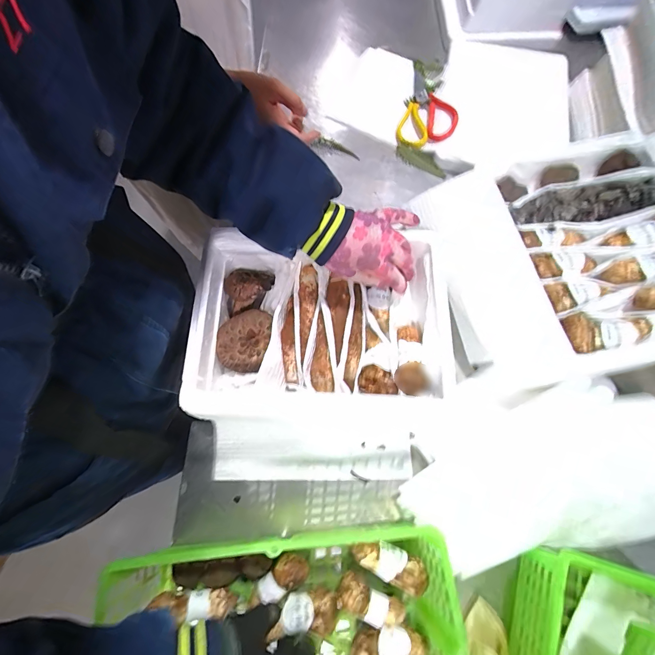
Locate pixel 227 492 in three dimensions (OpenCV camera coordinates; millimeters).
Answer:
(-131, 217, 442)

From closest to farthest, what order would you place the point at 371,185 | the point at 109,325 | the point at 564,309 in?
the point at 109,325 → the point at 564,309 → the point at 371,185

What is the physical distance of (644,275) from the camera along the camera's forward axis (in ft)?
1.280

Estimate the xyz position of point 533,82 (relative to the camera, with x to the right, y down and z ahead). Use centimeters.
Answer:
(47.1, -56.0, 76.8)

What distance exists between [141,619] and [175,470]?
38.1 cm

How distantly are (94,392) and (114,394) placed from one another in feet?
0.058

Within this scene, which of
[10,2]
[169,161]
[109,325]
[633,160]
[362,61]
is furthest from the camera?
[362,61]

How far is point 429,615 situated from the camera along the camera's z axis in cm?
36.4

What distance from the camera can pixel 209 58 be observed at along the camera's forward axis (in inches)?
12.07

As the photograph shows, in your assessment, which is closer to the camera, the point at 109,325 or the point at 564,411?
the point at 109,325

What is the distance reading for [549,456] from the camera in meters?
0.429

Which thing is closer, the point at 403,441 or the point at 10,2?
the point at 10,2

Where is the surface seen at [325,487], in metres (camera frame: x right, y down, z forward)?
(-0.003, 0.211, 0.444)

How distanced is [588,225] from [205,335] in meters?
0.489

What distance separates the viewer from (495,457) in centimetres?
44.6

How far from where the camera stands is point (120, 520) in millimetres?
1078

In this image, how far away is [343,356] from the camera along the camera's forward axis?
16.43 inches

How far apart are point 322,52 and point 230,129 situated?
0.614 m

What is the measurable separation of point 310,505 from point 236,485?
0.333ft

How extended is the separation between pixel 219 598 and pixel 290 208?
437mm

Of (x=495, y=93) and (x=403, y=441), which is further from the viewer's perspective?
(x=495, y=93)

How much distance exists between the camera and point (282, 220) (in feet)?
1.116

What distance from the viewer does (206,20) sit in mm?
436
